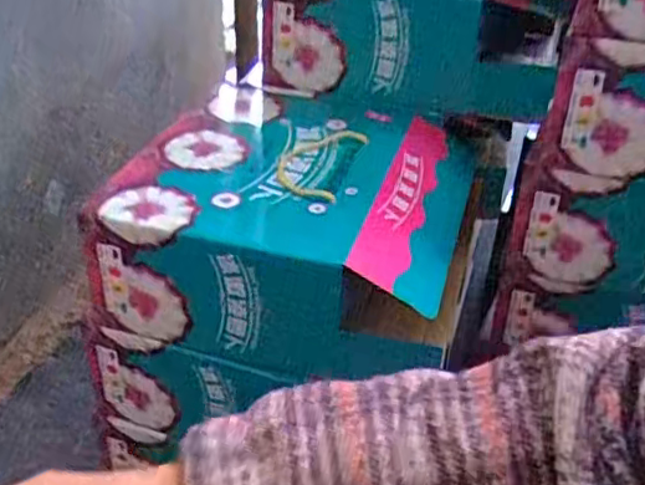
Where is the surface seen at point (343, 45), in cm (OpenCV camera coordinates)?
(2.7, -24.9, 91.7)

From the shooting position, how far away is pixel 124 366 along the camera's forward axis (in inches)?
30.86

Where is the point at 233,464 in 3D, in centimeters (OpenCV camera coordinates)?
(-4.3, 10.6, 34.7)

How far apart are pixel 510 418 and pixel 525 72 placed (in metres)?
0.646

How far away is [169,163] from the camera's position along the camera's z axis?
778mm

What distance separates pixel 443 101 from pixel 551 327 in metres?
0.318

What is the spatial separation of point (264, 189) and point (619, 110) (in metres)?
0.354

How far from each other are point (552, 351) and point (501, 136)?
58.0cm

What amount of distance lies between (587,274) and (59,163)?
805mm

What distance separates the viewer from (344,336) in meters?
0.670

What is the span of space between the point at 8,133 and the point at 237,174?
1.495 feet

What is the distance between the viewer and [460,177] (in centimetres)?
90.0

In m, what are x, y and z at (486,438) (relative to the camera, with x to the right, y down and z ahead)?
(0.077, 0.092, 0.346)

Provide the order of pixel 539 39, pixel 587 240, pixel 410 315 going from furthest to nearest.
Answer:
pixel 539 39 → pixel 587 240 → pixel 410 315

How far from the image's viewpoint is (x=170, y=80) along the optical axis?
1.393 meters

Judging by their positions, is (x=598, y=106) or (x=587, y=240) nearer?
(x=598, y=106)

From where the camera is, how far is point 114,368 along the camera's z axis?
791 mm

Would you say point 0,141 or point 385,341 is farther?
point 0,141

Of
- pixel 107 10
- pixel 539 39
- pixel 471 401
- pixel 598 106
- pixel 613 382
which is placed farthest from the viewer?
pixel 107 10

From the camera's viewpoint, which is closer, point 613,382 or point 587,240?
point 613,382

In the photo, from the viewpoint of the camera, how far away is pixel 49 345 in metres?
1.139

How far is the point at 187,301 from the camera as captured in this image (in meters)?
0.697

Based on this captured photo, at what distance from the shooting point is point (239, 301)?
2.219 ft
